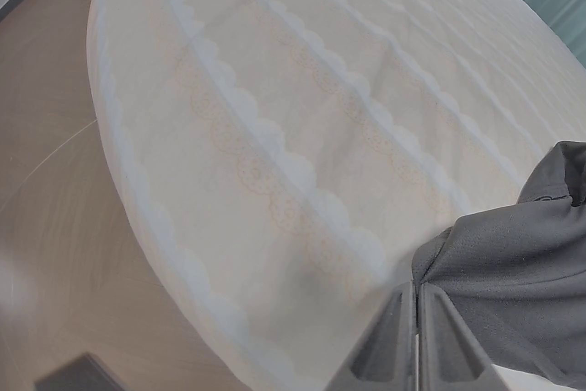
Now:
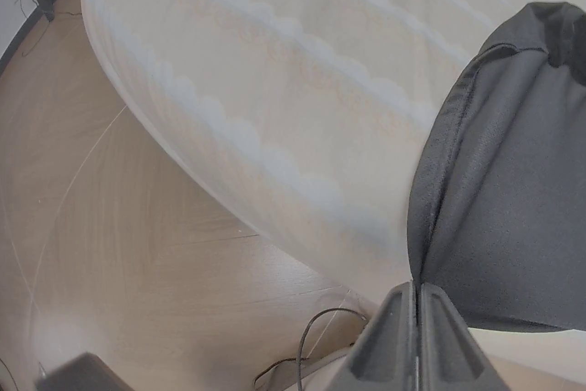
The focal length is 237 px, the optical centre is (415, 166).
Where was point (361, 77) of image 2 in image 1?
[376, 261]
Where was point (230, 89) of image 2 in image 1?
[218, 253]
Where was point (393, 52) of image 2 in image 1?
[415, 225]
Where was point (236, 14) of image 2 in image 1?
[238, 131]
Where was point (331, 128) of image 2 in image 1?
[336, 330]
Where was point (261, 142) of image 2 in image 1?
[254, 333]
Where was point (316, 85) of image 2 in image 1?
[324, 270]
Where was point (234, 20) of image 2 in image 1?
[234, 142]
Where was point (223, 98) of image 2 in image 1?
[209, 263]
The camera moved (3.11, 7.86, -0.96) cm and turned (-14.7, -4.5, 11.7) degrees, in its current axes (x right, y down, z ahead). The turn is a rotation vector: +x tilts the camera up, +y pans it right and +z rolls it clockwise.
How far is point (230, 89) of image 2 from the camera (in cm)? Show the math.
In image 1: (218, 253)
Lens distortion: too large to triangulate
Depth ≈ 11.3 cm
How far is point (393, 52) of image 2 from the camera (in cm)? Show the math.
In image 1: (415, 225)
Lens distortion: too large to triangulate
Depth ≈ 16.0 cm
